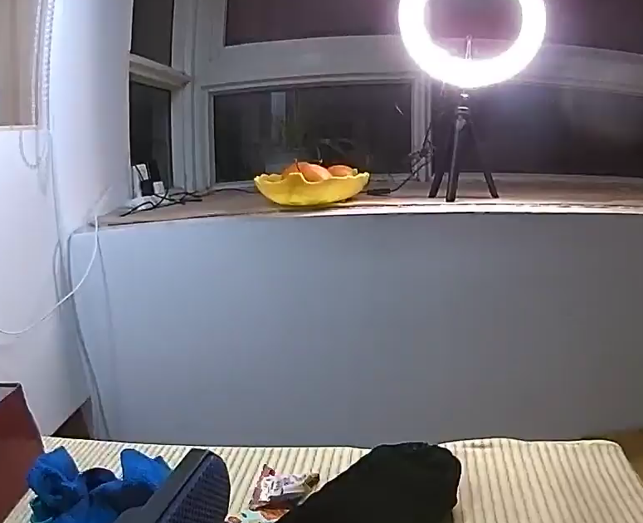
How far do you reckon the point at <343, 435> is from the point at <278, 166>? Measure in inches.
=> 32.4 inches
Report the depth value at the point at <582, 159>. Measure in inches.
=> 58.1 inches
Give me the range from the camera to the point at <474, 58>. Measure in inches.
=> 32.5 inches
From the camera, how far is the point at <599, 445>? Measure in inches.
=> 17.1 inches
